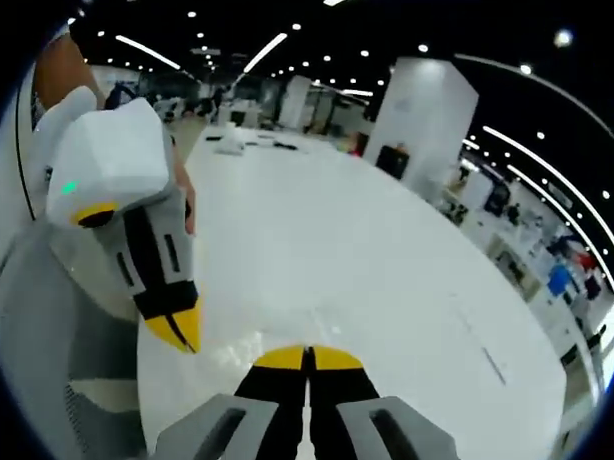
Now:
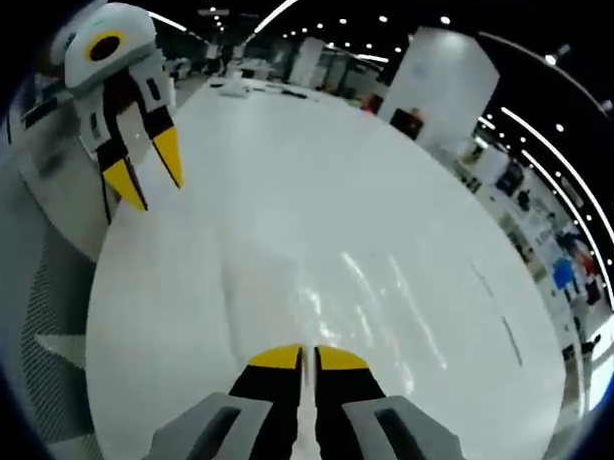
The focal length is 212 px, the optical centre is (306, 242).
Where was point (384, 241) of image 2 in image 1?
[369, 297]
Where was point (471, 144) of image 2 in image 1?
[457, 170]
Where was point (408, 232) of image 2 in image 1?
[391, 285]
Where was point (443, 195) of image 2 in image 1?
[427, 237]
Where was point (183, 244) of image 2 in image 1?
[212, 314]
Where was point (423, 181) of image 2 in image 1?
[407, 227]
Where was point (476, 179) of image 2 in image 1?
[463, 206]
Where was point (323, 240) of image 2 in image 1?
[319, 304]
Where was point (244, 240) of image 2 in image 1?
[259, 309]
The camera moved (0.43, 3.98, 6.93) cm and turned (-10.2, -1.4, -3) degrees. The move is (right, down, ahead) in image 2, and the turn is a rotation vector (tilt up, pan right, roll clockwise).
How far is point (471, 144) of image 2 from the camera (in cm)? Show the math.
Match in image 1: (457, 170)
Lens distortion: too large to triangulate
Depth ≈ 167.6 cm
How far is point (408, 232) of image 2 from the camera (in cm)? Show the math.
Match in image 1: (391, 285)
Lens distortion: too large to triangulate
Depth ≈ 31.8 cm
